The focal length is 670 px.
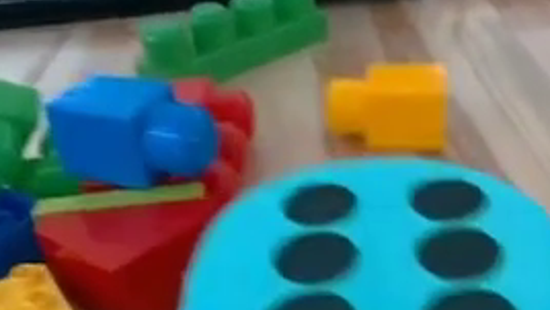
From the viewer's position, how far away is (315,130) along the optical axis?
1.155 feet

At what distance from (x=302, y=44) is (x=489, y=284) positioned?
339mm

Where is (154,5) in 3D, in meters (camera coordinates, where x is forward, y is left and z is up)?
(0.531, 0.090, 0.112)

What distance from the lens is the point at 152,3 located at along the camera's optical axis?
0.532 meters

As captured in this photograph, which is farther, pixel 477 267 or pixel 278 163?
pixel 278 163

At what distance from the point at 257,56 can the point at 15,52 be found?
0.188 m

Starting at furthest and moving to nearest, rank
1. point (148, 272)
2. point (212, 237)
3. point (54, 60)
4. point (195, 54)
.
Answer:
point (54, 60) > point (195, 54) > point (148, 272) > point (212, 237)

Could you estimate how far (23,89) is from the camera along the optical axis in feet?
0.961

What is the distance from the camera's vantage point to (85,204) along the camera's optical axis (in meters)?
0.254

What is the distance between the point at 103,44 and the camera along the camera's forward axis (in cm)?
49.2

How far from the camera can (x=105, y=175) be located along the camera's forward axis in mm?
258

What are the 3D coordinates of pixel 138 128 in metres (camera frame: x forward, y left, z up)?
(0.245, 0.048, 0.009)

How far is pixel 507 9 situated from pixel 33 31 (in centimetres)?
35.0

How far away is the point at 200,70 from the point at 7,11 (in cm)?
21.6

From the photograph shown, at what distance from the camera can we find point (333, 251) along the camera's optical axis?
13.4 centimetres

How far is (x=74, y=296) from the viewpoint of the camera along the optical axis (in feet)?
0.811

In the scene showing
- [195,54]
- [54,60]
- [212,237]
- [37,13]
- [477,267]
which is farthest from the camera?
[37,13]

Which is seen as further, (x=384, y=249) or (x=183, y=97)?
(x=183, y=97)

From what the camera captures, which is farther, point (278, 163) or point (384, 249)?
point (278, 163)

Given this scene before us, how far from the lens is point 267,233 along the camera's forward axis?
142 millimetres

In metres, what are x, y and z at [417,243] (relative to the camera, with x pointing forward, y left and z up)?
(0.132, -0.029, -0.018)

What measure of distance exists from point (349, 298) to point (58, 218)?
0.157 metres
